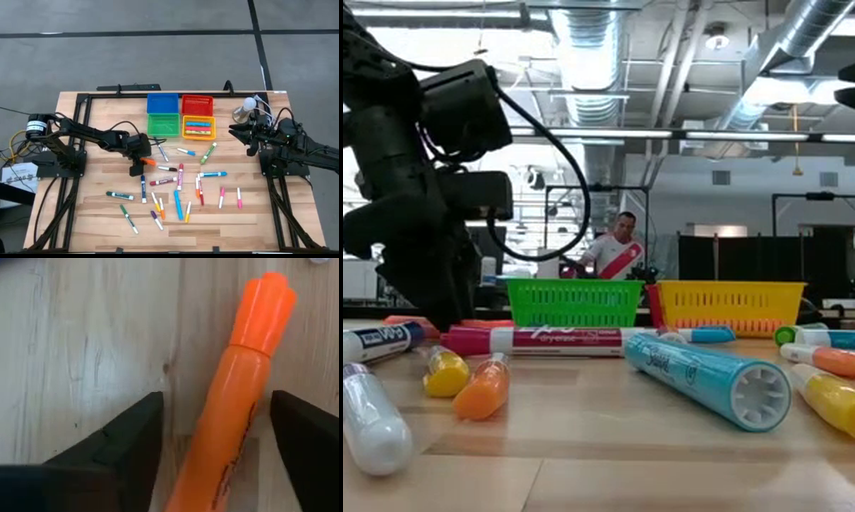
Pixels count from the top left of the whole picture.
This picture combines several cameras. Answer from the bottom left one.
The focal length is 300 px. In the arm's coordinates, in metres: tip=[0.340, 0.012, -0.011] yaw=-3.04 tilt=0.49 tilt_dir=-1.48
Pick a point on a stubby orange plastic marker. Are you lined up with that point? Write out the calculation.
Stubby orange plastic marker: pixel (232, 405)
Where the gripper would land: (221, 406)
Gap right in the picture ~ 0.002 m
Gap up in the picture ~ 0.001 m
Picture right, in the arm's axes = (cos(yaw), sin(yaw)) = (cos(-3.04), sin(-3.04)) = (-0.995, -0.101)
Picture up, in the arm's axes = (-sin(yaw), cos(yaw)) = (0.101, -0.995)
Move = gap right * picture right + gap up * picture up = 0.002 * (-0.995, -0.101) + 0.001 * (0.101, -0.995) = (-0.002, -0.001) m
Goal = tip + move = (0.340, 0.012) + (-0.002, -0.001) = (0.338, 0.011) m
Distance to move = sqrt((-0.002)**2 + (-0.001)**2) = 0.002 m
Lined up (within 0.02 m)? 0.002 < 0.02, so yes
